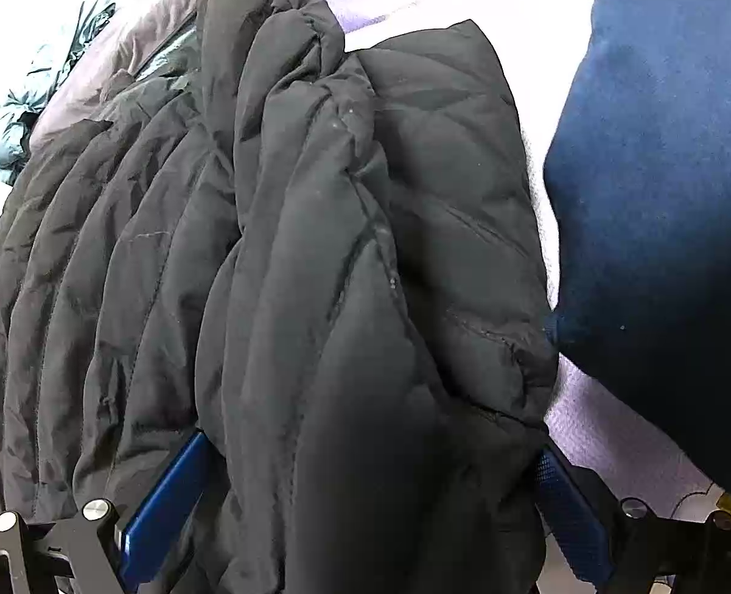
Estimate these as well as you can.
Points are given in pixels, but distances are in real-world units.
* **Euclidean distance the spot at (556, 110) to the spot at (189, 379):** 17 cm
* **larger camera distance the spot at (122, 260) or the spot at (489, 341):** the spot at (122, 260)
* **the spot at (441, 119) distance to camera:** 11 cm
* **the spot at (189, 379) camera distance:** 12 cm
